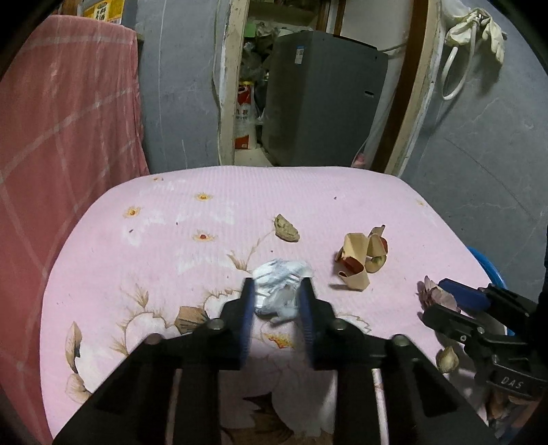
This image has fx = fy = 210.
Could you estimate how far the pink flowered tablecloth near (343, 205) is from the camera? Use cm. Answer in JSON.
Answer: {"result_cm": 21.4}
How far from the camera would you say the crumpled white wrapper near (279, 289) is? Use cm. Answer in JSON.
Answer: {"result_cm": 11.9}
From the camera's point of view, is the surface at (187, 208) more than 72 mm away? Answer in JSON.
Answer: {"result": true}
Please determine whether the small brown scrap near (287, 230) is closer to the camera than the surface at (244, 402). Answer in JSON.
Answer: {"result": false}
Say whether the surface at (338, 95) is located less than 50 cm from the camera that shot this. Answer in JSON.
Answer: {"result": false}
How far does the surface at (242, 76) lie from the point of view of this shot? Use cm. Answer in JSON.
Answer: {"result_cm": 117.2}
